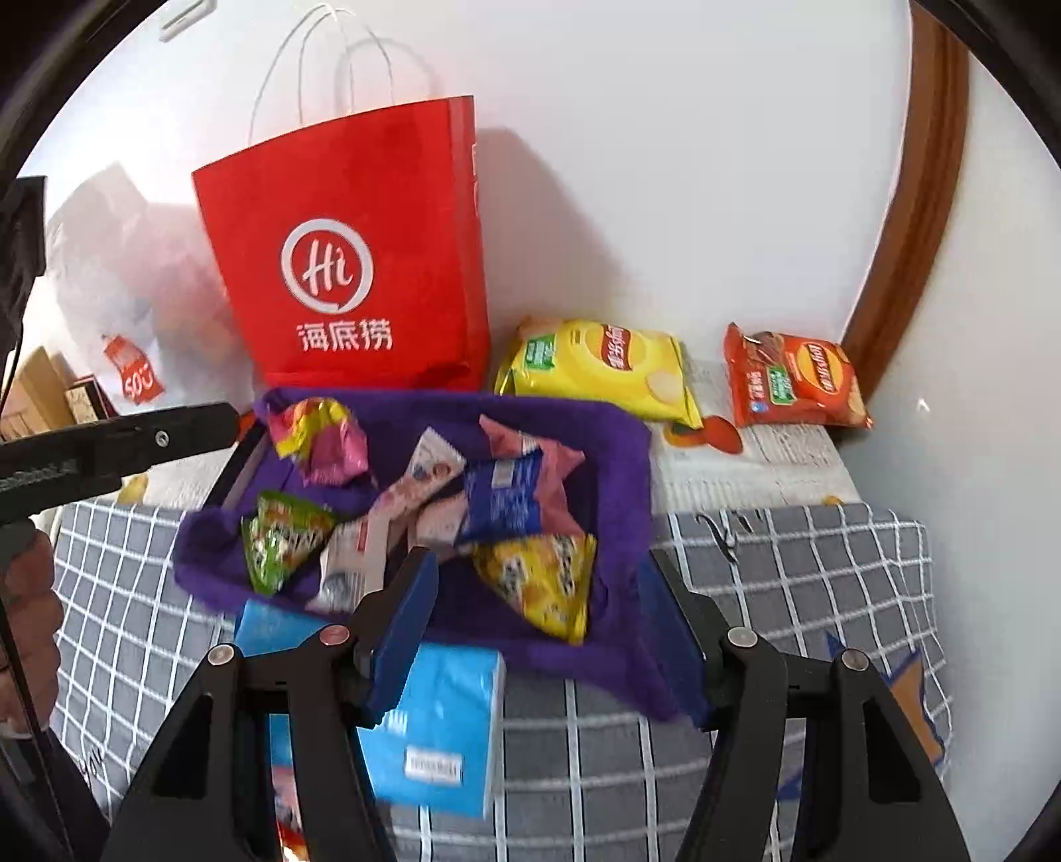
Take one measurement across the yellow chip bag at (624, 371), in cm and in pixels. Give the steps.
True span ≈ 16.3 cm
Endpoints: (514, 351), (685, 382)
Apparent span = √((685 − 514)² + (382 − 351)²) = 174 px
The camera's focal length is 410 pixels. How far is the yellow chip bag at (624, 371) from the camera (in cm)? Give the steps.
Depth = focal length × true span ÷ apparent span = 410 × 16.3 ÷ 174 = 38.4 cm
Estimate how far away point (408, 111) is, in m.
0.175
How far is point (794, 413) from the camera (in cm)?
36.8
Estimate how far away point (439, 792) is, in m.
0.129
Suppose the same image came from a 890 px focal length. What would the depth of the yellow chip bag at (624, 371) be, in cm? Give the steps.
Depth = focal length × true span ÷ apparent span = 890 × 16.3 ÷ 174 = 83.4 cm
